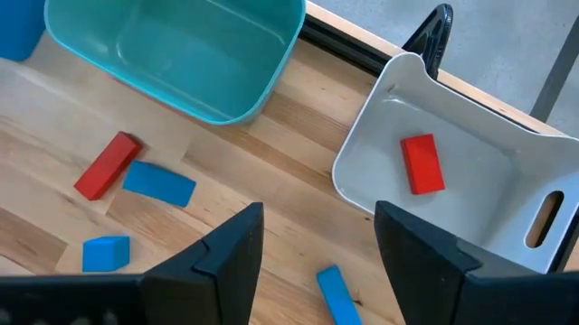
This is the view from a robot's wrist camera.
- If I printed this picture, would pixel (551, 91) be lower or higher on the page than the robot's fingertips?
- higher
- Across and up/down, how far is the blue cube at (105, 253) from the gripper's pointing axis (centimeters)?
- left by 20 cm, then down by 13 cm
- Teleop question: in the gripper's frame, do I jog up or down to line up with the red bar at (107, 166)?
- down
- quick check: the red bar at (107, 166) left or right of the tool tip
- left
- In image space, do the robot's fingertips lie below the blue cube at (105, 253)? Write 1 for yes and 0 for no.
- 0
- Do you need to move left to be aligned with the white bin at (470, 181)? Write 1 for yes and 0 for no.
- 0
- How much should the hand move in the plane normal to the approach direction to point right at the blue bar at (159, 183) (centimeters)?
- left by 15 cm, then down by 7 cm
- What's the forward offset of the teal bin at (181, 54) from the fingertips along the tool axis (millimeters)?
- 254 mm
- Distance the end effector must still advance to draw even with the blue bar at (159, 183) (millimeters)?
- 183 mm
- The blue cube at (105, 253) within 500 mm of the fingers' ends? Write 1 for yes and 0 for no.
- 1
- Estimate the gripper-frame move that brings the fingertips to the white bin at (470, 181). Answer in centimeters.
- right by 18 cm, then down by 7 cm, then forward by 20 cm
